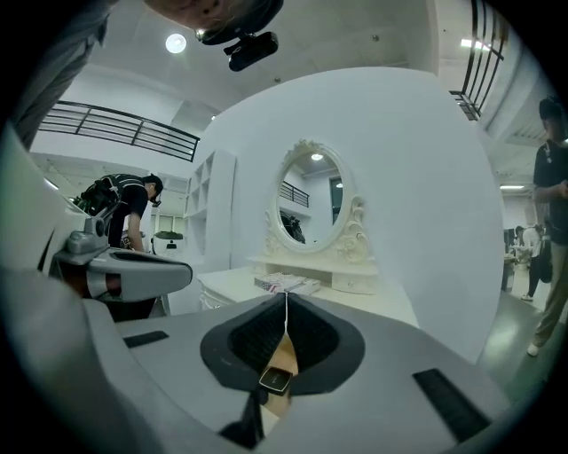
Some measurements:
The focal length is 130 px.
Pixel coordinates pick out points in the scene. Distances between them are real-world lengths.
A straight line from the spot at [310, 180] to the spot at [329, 231] would be 350 mm long.
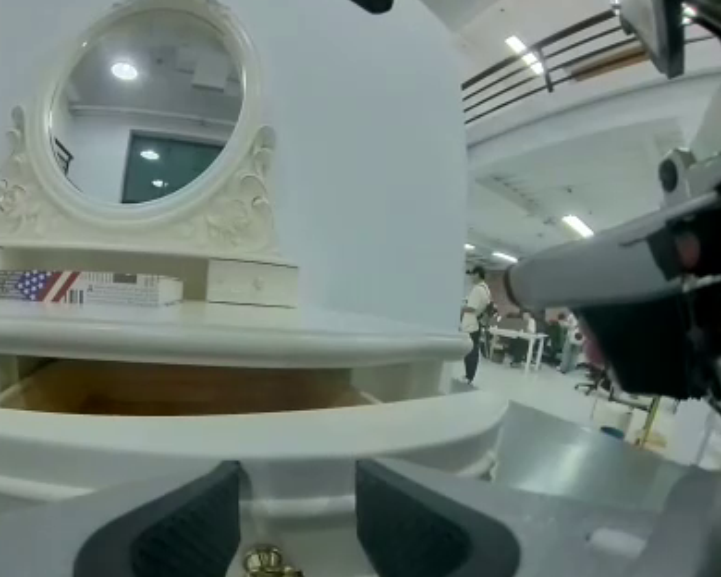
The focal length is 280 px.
A straight line from the spot at [145, 241] to the spot at [476, 165] would be 3483 mm long.
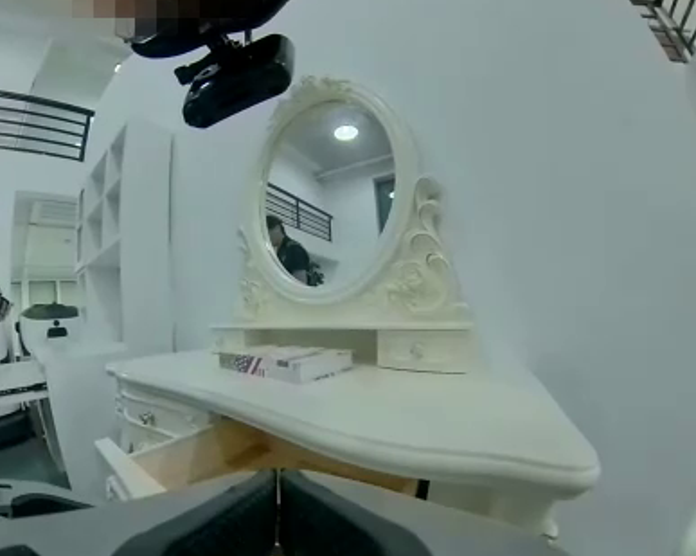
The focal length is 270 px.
A straight line from the spot at [380, 197] to the spot at [71, 317] would be 2341 mm long.
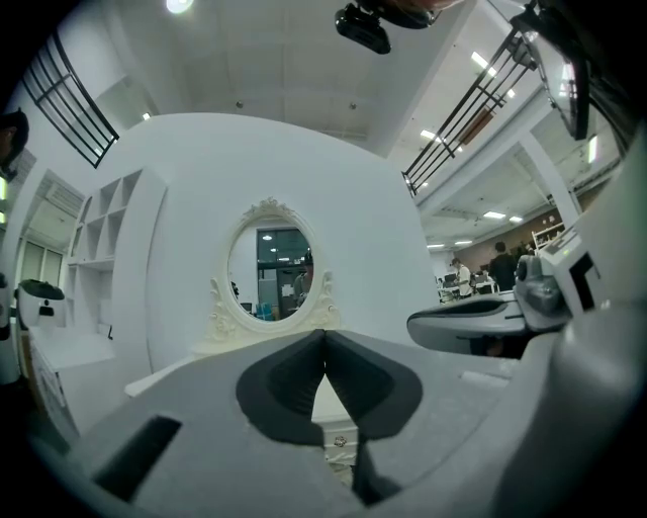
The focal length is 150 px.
A straight line from the spot at [389, 201] to the spot at [387, 171] would be 322 mm long.
